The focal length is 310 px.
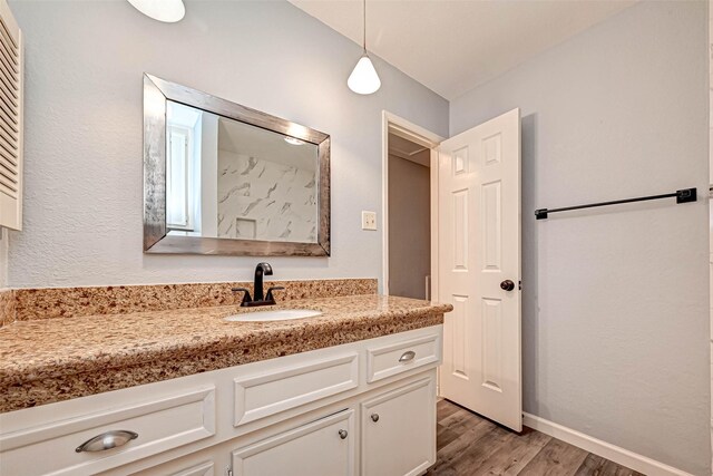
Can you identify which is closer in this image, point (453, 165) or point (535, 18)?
point (535, 18)

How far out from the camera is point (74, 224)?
3.51ft

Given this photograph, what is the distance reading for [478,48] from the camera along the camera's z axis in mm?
1970

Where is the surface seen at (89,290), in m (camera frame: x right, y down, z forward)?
(-0.92, 0.18, 1.08)

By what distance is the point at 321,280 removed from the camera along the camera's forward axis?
1.68 m

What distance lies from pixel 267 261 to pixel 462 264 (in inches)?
55.6

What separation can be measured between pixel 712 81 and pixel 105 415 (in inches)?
85.3

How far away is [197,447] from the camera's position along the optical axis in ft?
2.54

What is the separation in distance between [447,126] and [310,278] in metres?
1.77

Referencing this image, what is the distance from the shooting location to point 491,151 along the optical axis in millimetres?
2088

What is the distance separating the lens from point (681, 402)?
1451 mm

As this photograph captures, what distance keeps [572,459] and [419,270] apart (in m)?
2.29

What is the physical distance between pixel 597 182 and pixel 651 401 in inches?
45.1

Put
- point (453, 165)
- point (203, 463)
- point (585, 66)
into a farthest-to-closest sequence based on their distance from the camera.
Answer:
point (453, 165)
point (585, 66)
point (203, 463)

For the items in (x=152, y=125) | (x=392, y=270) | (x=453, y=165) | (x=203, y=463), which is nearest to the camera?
(x=203, y=463)

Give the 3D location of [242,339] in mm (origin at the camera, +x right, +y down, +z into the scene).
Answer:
(-299, 265, 816)

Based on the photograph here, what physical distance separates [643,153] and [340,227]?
5.30 ft

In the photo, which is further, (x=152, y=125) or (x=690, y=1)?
(x=690, y=1)

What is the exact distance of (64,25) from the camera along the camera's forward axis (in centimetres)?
107

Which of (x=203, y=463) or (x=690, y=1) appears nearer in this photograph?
(x=203, y=463)

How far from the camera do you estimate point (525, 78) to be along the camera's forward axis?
210cm

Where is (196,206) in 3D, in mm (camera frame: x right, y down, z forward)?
(-672, -131, 1312)

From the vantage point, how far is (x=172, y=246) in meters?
1.24
